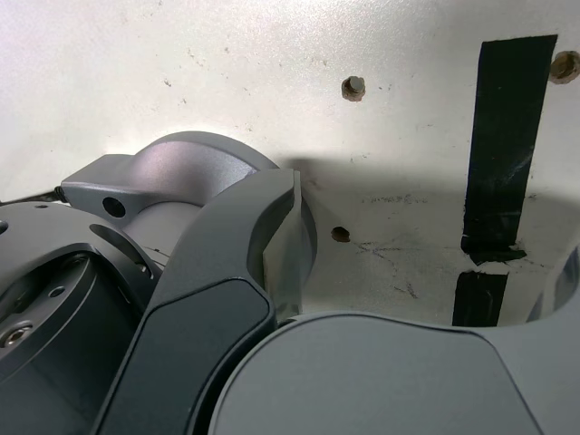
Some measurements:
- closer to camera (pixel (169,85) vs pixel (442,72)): pixel (442,72)
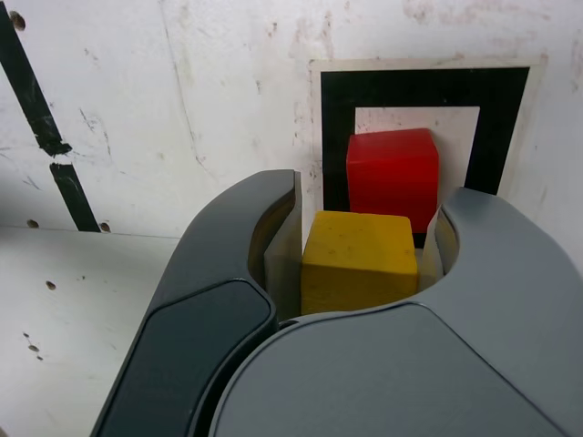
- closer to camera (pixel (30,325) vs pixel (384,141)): pixel (384,141)
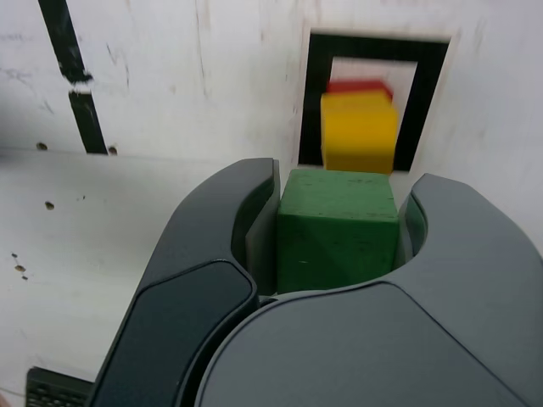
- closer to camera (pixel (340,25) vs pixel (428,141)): pixel (340,25)
